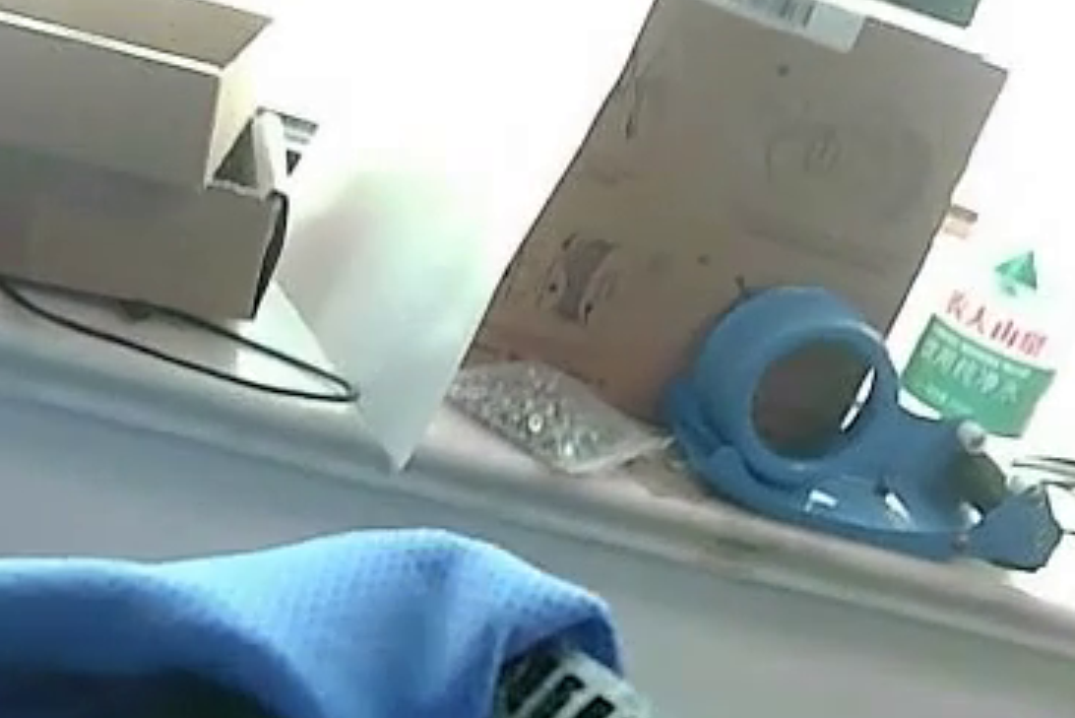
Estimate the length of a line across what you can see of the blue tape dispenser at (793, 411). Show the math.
True size ≈ 14.1 cm
Edges: (710, 330), (944, 560)
Size in the image = sqrt((944 - 710)^2 + (560 - 330)^2) = 328 px
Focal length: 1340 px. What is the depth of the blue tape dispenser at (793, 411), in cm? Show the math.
Depth = focal length * true size / size in the image = 1340 * 14.1 / 328 = 57.6 cm
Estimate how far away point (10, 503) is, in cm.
48.1
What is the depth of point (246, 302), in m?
0.506
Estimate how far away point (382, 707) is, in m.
0.112
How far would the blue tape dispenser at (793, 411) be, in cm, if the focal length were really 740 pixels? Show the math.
Depth = focal length * true size / size in the image = 740 * 14.1 / 328 = 31.8 cm
